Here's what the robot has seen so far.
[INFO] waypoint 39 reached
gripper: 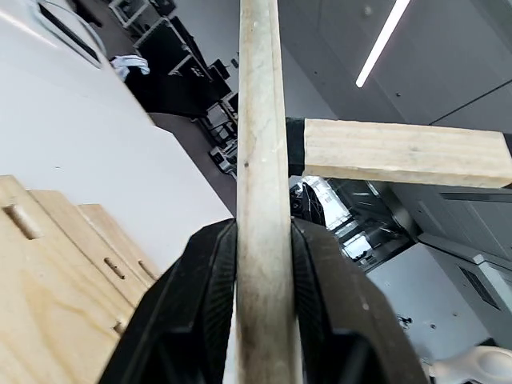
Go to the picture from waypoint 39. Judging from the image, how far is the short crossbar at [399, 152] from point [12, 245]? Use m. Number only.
0.276
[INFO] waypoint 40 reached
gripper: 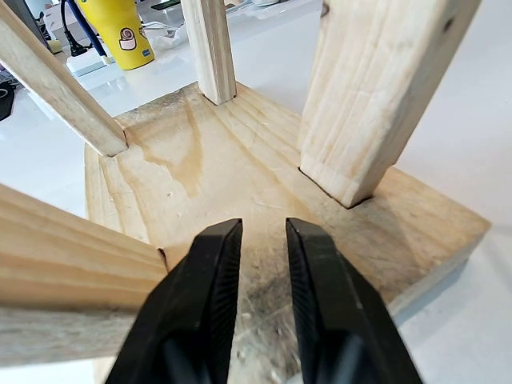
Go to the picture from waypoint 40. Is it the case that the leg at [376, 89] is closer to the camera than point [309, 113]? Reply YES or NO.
YES
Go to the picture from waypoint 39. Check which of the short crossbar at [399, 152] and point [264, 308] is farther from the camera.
short crossbar at [399, 152]
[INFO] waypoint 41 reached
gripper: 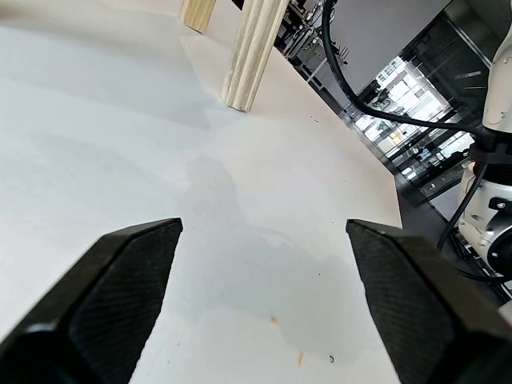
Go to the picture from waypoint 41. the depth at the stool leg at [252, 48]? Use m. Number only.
0.246
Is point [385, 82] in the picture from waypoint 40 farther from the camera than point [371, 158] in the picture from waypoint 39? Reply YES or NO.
NO
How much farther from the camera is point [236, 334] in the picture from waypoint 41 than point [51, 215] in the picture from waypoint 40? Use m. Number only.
0.054
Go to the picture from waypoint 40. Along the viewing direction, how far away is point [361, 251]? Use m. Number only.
0.097
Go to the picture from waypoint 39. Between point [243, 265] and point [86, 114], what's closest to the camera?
point [243, 265]
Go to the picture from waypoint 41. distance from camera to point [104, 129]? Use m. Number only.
0.154
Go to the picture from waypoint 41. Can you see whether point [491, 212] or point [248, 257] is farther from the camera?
point [491, 212]
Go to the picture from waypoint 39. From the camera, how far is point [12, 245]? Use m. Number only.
0.188
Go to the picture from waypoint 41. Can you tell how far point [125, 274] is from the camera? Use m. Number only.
0.063
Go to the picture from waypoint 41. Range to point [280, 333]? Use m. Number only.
0.146
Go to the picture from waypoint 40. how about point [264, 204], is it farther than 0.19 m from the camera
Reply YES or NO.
NO
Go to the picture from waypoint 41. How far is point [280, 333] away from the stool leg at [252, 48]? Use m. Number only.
0.259
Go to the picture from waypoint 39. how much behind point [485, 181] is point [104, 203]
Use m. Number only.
0.216
